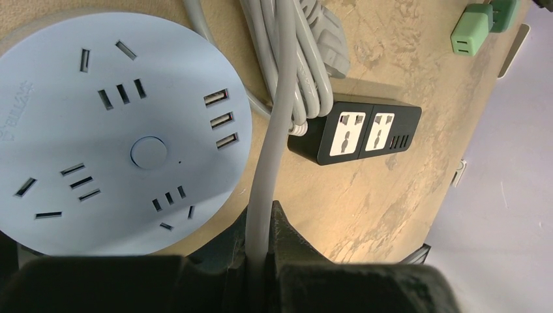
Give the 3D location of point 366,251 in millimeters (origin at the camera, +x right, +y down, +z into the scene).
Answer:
(131, 142, 429)

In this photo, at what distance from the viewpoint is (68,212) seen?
106 millimetres

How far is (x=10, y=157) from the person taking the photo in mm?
89

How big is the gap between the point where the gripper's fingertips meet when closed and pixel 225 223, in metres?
0.070

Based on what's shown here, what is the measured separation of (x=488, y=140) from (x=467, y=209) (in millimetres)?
163

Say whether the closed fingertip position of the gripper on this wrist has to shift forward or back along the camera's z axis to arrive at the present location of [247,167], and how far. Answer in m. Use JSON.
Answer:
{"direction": "forward", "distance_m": 0.051}

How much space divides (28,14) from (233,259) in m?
0.114

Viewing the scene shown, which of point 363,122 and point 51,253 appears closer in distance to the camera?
point 51,253

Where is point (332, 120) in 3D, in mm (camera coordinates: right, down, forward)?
(35, -27, 193)

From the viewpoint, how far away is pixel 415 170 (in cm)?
43.8

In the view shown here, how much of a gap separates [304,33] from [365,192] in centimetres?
24.9

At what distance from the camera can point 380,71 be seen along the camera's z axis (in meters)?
0.266

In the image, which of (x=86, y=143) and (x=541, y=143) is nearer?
(x=86, y=143)

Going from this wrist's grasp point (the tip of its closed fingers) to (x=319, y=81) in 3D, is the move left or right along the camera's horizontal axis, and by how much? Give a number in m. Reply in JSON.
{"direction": "right", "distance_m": 0.029}

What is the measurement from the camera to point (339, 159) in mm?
219

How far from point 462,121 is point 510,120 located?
6.07 inches

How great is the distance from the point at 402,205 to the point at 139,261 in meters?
0.486

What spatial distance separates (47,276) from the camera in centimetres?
3.2

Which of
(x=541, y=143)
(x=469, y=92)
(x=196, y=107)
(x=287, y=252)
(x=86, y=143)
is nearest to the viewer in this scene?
(x=287, y=252)

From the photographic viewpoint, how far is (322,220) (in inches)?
11.87

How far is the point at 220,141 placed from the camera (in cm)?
14.1

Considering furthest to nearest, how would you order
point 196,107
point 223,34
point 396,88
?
point 396,88 → point 223,34 → point 196,107

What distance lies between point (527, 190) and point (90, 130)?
28.88 inches

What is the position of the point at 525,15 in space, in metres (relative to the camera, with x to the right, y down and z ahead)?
(0.463, -0.271, 0.525)

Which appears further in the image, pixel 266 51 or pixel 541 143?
pixel 541 143

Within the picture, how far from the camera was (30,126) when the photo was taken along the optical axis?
89mm

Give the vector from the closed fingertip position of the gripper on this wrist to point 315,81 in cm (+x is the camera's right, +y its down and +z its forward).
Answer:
(2.7, -6.7, 0.5)
